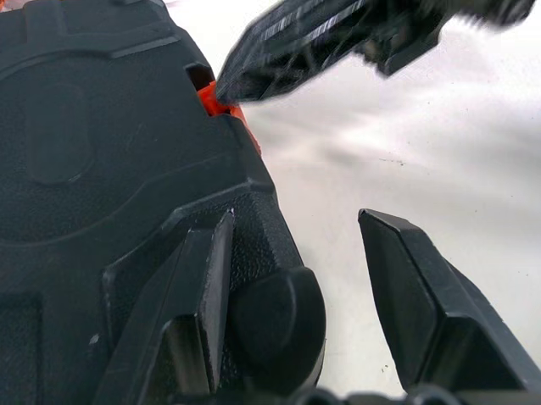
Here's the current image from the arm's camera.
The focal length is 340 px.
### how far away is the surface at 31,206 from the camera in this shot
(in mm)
Estimated at 105 mm.

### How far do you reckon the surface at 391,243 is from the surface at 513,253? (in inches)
Estimated: 4.3 in.

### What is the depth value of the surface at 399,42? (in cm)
The depth is 13.2 cm.

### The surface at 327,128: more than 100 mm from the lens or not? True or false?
True

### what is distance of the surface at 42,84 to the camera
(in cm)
The surface at 42,84 sits about 13.7 cm away.

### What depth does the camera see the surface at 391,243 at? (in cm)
I'd estimate 8.4 cm.

